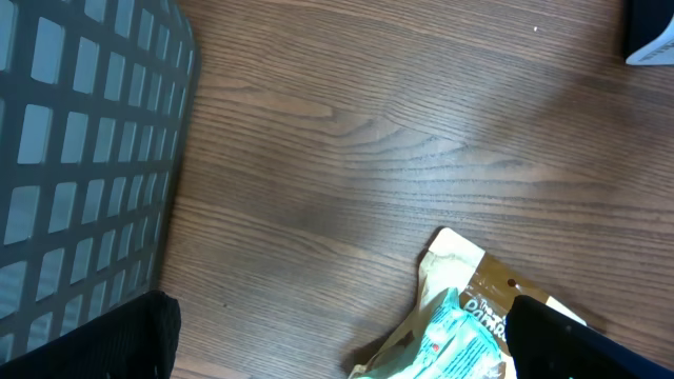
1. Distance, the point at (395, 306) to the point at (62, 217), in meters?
0.277 m
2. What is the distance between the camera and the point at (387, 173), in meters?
0.328 m
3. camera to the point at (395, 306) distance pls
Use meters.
0.339 m
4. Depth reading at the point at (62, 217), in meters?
0.179 m
